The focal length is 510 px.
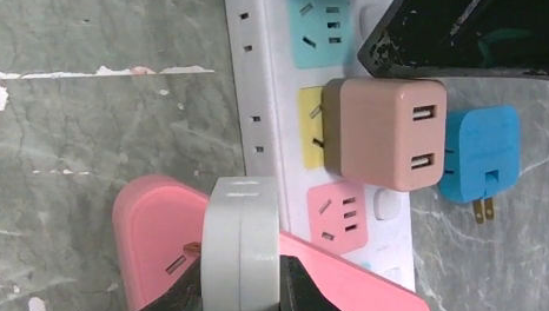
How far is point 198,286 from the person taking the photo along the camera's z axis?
114 mm

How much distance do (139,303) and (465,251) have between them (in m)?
0.245

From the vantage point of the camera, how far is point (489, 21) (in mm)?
162

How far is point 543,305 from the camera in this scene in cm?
40.2

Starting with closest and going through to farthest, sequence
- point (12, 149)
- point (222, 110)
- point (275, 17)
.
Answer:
1. point (12, 149)
2. point (275, 17)
3. point (222, 110)

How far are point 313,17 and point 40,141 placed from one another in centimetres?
11.8

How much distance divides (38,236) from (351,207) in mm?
132

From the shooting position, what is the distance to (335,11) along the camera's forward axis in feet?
0.736

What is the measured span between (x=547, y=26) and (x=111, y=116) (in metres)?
0.152

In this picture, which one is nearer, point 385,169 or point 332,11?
point 385,169

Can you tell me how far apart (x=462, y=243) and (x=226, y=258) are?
0.883ft

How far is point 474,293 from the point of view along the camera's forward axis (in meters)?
0.346

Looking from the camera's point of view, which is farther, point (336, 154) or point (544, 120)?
point (544, 120)

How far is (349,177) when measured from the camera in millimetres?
208

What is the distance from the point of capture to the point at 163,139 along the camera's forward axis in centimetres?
21.3

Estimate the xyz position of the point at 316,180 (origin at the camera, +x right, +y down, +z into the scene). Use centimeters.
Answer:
(1.8, 1.1, 22.1)

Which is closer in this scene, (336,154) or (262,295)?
(262,295)

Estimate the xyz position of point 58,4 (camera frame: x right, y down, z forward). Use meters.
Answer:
(-0.078, -0.054, 0.189)

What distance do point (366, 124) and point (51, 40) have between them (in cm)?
11.9

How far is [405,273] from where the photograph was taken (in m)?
0.257

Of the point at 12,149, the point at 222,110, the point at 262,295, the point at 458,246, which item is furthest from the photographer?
the point at 458,246

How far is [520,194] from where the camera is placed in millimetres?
372

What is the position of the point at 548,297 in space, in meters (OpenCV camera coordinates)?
(0.222, 0.115, 0.406)
